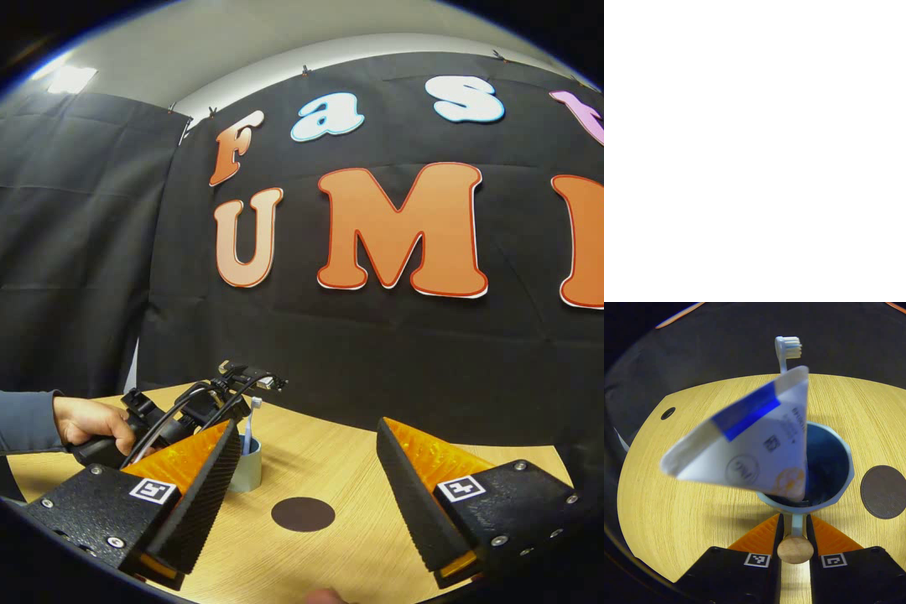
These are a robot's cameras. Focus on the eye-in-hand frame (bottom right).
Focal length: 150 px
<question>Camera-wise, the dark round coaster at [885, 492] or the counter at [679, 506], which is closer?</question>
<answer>The nearer one is the dark round coaster.</answer>
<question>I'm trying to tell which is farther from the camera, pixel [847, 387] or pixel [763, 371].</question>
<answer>Pixel [763, 371] is more distant.</answer>
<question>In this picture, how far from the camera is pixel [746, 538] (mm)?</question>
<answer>94 mm or so.</answer>
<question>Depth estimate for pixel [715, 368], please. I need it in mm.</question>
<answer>Roughly 348 mm from the viewpoint.</answer>
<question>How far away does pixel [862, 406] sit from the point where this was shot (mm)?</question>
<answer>240 mm or so.</answer>
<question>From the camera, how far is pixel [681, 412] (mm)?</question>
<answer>394 mm, roughly.</answer>
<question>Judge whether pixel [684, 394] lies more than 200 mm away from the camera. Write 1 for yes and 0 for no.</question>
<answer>1</answer>
